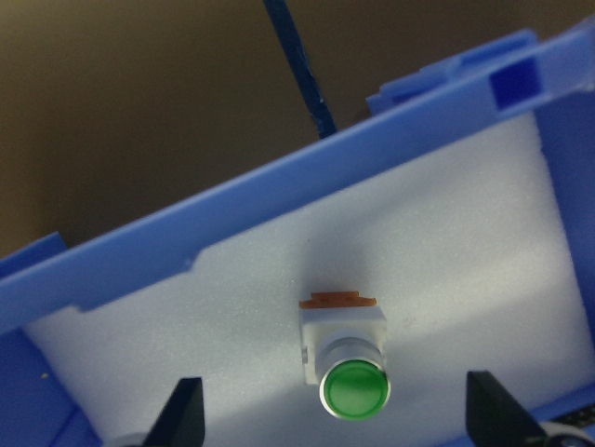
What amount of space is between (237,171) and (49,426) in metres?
0.154

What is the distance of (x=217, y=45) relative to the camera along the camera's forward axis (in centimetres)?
21.4

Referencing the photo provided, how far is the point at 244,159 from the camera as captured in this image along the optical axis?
0.743ft

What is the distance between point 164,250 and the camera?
0.319 ft

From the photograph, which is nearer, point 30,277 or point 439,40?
point 30,277

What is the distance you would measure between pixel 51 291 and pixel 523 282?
214 millimetres

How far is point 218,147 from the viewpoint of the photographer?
0.225 metres

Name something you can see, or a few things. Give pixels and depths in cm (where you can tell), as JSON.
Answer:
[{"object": "blue bin", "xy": [279, 223]}, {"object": "button", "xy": [350, 378], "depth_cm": 17.4}]

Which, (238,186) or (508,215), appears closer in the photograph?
(238,186)

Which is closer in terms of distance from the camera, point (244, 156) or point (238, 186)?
point (238, 186)

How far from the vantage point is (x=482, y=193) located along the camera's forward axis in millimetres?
213

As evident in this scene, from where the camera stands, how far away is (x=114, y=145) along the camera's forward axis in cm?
22.3

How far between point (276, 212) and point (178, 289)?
143mm

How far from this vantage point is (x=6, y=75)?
8.41 inches

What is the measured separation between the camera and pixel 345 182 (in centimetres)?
9.5

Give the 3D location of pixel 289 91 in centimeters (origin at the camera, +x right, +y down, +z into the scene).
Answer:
(-0.6, -6.7, 22.0)

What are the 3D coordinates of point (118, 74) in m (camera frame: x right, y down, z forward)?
(-0.092, -0.074, 0.215)

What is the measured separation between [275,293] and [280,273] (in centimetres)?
1.1
